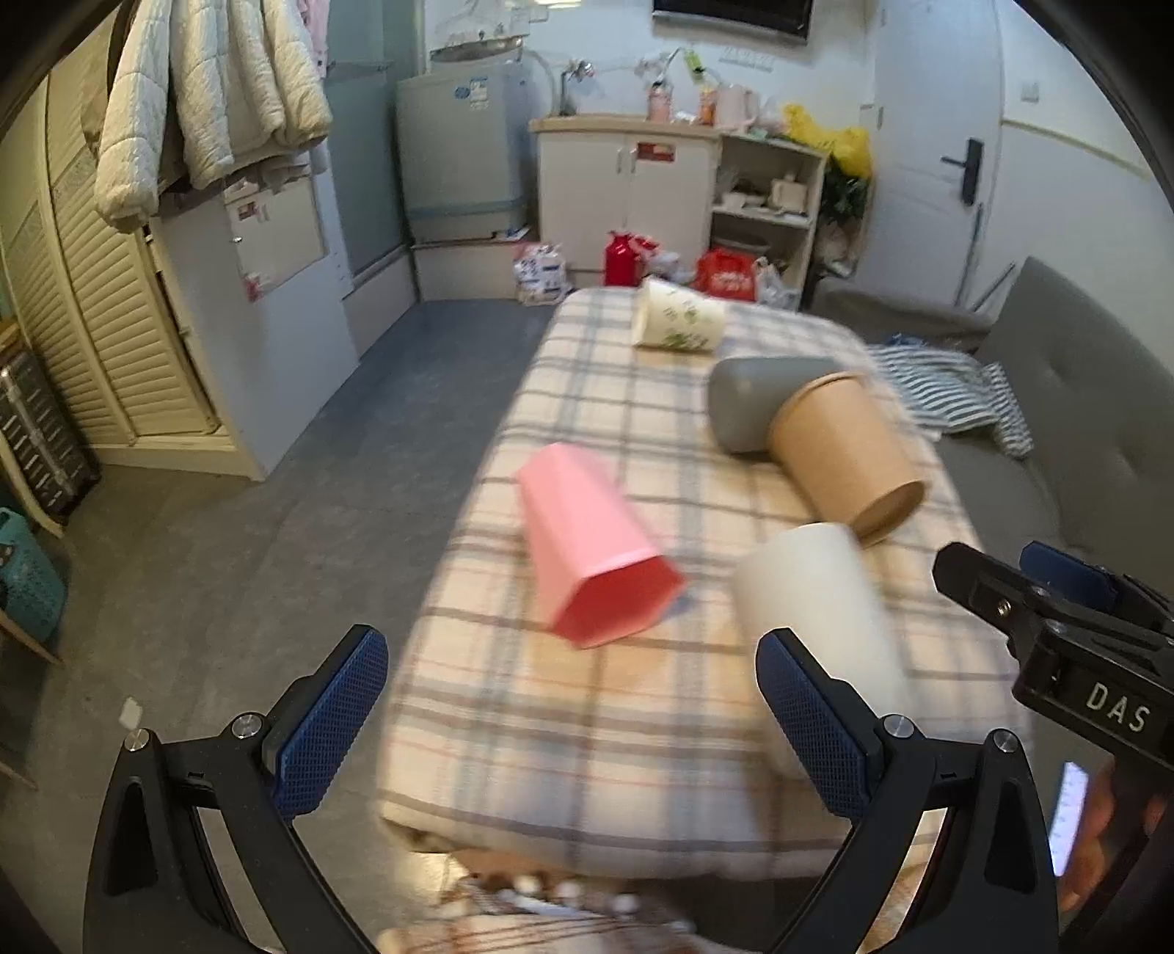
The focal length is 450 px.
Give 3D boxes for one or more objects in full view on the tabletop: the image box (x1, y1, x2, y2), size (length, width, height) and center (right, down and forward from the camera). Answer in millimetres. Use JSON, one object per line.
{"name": "pink hexagonal cup", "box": [516, 443, 685, 648], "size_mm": [94, 64, 61], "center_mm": [1, 32, 227]}

